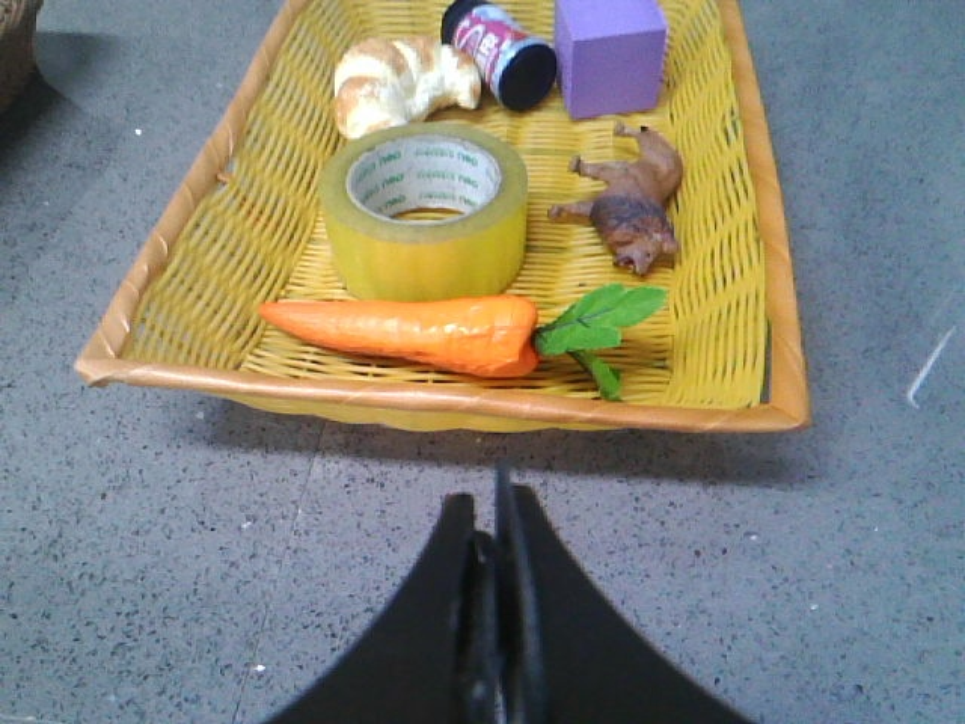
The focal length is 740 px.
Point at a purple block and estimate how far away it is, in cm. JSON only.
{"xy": [611, 44], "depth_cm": 45.8}
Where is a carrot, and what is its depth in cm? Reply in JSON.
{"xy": [474, 335], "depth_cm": 33.4}
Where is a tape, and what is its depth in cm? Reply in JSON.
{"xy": [454, 174], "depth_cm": 42.6}
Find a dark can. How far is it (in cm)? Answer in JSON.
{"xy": [514, 61], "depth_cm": 47.2}
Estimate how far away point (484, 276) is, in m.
0.378
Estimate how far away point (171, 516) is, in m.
0.329
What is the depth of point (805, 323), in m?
0.392
